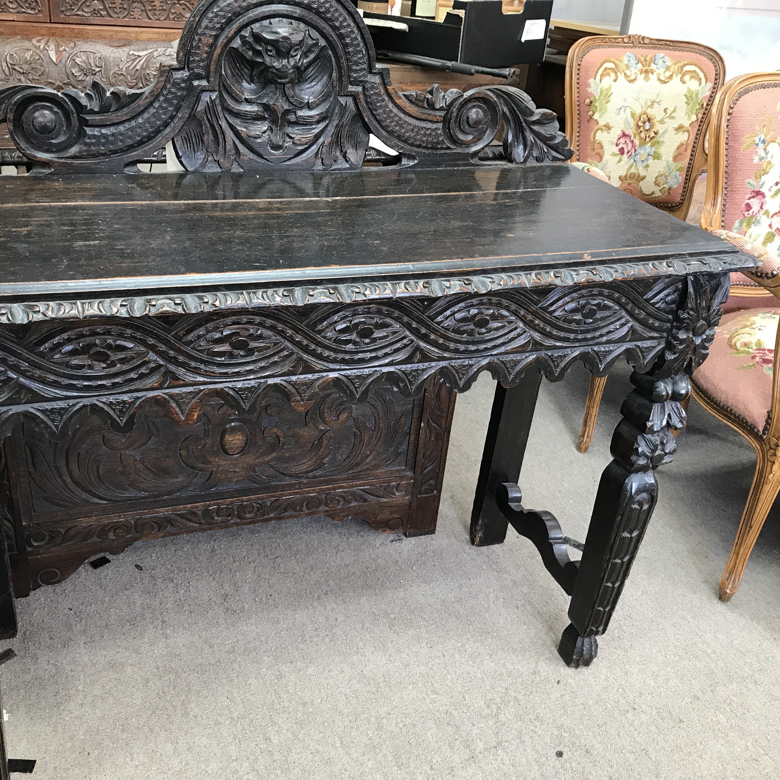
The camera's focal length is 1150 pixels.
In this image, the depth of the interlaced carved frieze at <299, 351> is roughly 5.1 feet.
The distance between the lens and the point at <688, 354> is 5.7 feet.
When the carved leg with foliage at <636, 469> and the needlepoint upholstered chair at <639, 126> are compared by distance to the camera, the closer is the carved leg with foliage.
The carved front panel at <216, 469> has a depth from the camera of 6.9 feet.
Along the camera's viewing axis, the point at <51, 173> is 5.7 feet out.
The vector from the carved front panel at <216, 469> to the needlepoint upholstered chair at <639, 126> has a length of 4.1 feet.
